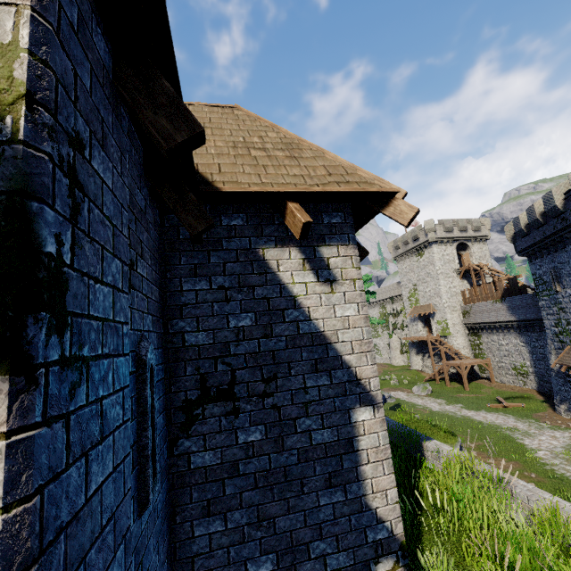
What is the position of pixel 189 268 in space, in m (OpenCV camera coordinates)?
(-1.34, -0.23, 3.99)

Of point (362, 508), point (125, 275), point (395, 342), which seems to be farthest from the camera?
point (395, 342)

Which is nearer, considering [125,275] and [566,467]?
[125,275]

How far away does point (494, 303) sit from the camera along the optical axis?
112 feet

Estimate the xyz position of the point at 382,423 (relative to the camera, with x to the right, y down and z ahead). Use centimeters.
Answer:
(140, 200, 414)

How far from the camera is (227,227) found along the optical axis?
13.8ft

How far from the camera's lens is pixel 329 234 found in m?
4.53

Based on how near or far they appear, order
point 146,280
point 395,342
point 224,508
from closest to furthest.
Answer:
point 146,280 < point 224,508 < point 395,342

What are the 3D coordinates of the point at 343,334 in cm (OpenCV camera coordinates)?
(87, 73, 426)

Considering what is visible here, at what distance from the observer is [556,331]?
23750 millimetres

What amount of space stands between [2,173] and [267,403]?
3.59 m

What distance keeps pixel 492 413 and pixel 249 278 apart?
3155 cm

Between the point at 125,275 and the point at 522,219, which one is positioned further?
the point at 522,219

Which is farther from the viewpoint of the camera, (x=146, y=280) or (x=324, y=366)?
(x=324, y=366)

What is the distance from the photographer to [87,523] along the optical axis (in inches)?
44.9

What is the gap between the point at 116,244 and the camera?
5.48 feet

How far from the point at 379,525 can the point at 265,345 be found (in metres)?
2.86

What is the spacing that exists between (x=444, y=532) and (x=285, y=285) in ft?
18.8

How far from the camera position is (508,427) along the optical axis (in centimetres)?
2247

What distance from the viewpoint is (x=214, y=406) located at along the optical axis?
3.72 metres

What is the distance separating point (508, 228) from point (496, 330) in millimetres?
14333

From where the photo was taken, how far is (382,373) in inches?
2077

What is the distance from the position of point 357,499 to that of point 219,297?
10.9ft
